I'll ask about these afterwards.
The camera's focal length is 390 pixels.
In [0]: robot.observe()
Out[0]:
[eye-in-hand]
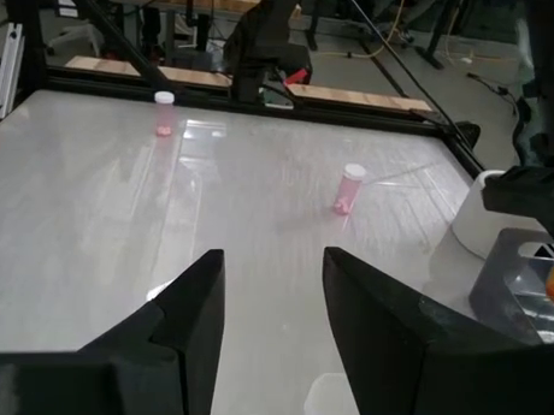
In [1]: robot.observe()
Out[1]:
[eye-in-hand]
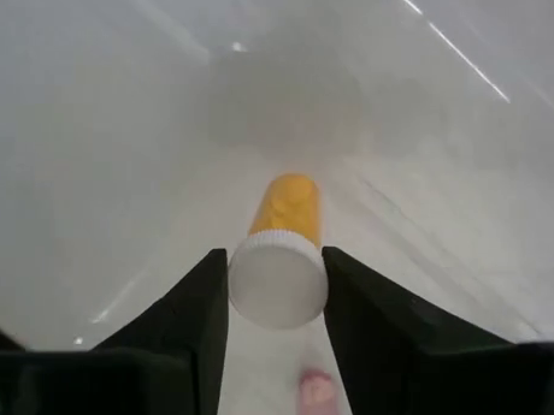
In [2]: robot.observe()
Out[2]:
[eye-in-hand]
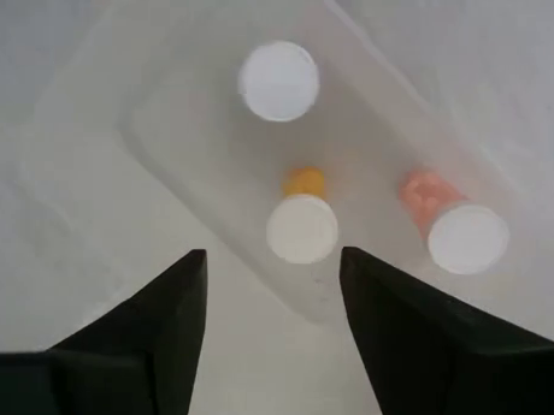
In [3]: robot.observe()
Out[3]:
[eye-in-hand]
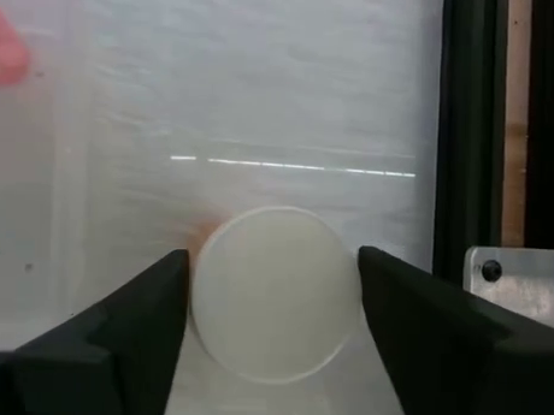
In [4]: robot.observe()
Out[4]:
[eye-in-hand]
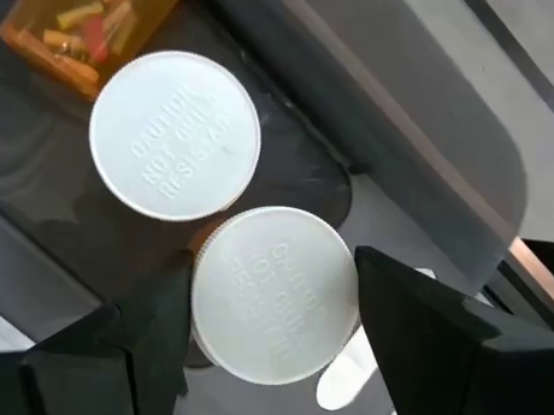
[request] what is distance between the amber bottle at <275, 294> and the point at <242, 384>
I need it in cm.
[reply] 10.0
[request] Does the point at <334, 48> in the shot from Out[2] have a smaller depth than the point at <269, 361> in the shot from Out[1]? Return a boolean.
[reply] True
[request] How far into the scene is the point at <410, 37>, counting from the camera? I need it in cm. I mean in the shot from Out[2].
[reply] 18.2
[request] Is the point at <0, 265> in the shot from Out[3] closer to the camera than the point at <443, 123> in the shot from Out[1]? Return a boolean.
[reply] True
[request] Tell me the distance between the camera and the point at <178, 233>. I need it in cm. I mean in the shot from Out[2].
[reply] 22.6
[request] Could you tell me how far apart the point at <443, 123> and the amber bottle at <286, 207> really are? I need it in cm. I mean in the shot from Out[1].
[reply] 9.3
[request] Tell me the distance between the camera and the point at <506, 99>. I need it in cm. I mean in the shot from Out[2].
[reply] 18.6
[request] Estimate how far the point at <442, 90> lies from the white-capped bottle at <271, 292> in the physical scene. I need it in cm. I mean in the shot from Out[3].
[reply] 13.9
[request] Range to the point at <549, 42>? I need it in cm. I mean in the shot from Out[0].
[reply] 26.5
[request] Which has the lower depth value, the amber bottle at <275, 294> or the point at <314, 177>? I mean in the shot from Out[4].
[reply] amber bottle at <275, 294>
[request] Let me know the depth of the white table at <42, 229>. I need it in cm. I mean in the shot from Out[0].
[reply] 38.6
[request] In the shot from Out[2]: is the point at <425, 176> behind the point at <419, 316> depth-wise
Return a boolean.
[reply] True
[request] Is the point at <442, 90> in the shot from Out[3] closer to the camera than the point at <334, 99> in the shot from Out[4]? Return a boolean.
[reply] False
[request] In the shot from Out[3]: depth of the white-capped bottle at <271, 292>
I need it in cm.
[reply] 10.1
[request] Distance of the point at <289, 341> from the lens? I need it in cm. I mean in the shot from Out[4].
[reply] 10.3
